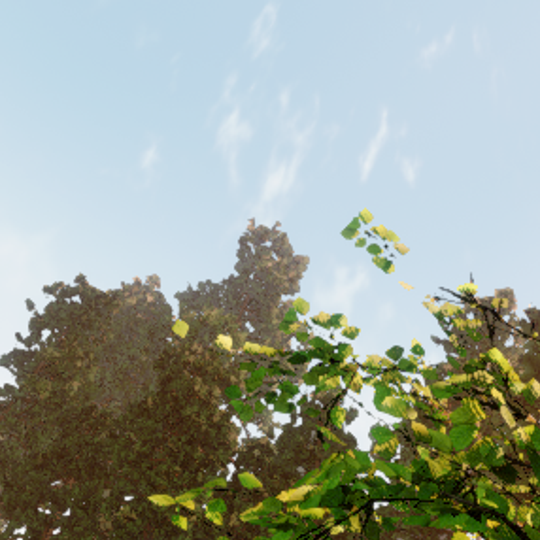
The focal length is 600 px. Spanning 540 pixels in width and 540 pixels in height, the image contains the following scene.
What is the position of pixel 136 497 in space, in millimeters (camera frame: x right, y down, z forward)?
(-8528, 15028, 39558)

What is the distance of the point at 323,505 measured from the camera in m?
5.07

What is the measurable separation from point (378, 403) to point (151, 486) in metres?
34.1

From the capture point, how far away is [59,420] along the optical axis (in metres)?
44.6

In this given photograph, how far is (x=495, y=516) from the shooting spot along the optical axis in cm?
540

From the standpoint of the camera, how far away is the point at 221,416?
41989mm

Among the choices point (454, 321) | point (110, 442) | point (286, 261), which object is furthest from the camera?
point (286, 261)

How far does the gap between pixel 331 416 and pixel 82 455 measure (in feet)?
134

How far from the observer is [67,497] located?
132ft

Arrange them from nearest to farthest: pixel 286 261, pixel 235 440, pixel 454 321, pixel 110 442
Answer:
pixel 454 321
pixel 110 442
pixel 235 440
pixel 286 261

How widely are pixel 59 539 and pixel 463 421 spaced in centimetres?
3985

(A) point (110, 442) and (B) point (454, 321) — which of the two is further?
(A) point (110, 442)

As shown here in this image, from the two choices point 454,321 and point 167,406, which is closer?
point 454,321

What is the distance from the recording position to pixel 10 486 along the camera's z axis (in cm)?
4025

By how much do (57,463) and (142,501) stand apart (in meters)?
7.80

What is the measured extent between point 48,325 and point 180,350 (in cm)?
1261

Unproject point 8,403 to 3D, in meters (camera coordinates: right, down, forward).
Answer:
(-21.21, 11.21, 51.04)

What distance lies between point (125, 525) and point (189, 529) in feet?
11.8

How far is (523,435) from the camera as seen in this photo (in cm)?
521

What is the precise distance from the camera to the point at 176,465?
3922 cm

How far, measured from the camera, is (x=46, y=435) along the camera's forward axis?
4734 cm

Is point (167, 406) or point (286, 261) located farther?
point (286, 261)

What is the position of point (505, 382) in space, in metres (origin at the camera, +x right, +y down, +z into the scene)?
(2.60, 1.26, 6.40)
